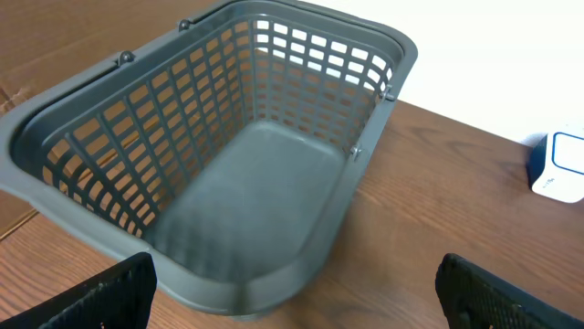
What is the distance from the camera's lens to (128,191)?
42.4 centimetres

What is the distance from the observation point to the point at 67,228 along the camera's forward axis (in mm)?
205

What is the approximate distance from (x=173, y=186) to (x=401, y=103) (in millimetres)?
581

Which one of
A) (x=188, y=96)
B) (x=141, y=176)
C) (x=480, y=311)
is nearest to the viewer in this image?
(x=480, y=311)

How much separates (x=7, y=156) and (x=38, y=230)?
1.115 ft

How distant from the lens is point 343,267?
0.474 m

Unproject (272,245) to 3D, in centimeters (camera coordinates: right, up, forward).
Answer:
(-3.5, -12.8, 47.3)

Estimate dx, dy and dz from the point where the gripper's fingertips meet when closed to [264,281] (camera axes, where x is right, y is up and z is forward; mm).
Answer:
(-18, -39, 89)

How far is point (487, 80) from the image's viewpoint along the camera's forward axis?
645 mm

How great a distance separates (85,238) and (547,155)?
745 mm

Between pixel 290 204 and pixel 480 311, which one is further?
pixel 290 204

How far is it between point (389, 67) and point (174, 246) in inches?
16.70

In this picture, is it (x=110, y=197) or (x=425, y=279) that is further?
(x=425, y=279)

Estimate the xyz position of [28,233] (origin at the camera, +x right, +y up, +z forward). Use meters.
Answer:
(-0.439, -0.114, 0.485)

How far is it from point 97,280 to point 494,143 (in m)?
0.806

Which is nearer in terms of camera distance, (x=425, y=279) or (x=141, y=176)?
(x=141, y=176)

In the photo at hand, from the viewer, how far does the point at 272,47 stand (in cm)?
52.0

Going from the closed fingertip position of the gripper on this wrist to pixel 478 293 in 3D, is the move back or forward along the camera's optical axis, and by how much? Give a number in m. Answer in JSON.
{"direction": "back", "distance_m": 0.019}

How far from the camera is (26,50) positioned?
1.336ft

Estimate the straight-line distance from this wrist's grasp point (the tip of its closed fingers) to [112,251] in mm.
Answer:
158

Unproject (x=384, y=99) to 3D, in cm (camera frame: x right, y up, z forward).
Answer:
(10.0, 7.2, 32.7)

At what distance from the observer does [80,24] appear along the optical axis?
45.3cm

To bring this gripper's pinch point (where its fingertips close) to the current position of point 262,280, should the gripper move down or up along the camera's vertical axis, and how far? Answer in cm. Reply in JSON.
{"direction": "down", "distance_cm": 3.8}

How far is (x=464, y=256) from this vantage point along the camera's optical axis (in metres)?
0.499

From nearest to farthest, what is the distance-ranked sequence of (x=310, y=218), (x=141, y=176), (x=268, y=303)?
(x=268, y=303)
(x=141, y=176)
(x=310, y=218)

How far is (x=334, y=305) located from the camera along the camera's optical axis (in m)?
0.435

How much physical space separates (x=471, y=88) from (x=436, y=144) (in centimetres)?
15.3
